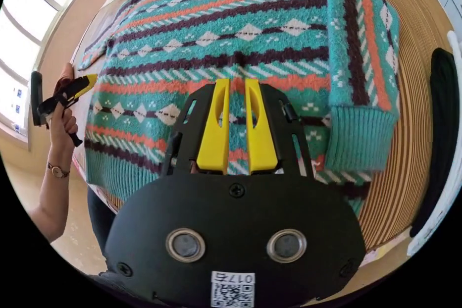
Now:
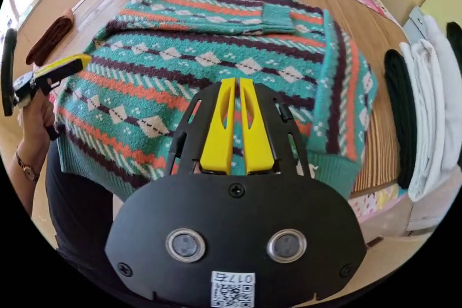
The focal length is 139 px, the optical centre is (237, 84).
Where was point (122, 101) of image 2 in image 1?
[140, 101]
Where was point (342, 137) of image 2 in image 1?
[371, 84]
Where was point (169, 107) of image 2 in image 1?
[181, 93]
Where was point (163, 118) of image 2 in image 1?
[177, 104]
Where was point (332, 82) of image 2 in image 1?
[343, 22]
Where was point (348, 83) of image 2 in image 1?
[364, 20]
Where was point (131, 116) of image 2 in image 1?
[149, 110]
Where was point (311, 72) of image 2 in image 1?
[317, 19]
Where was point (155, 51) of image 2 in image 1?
[158, 48]
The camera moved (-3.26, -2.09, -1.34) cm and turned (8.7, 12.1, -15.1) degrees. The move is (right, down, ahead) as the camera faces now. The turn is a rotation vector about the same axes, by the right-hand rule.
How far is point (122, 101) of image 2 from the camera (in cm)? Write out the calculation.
Same point in image 1: (140, 101)
Lens distortion: too large to triangulate
Depth ≈ 18.9 cm
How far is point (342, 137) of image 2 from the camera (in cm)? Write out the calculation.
Same point in image 1: (371, 84)
Lens distortion: too large to triangulate
Depth ≈ 17.4 cm
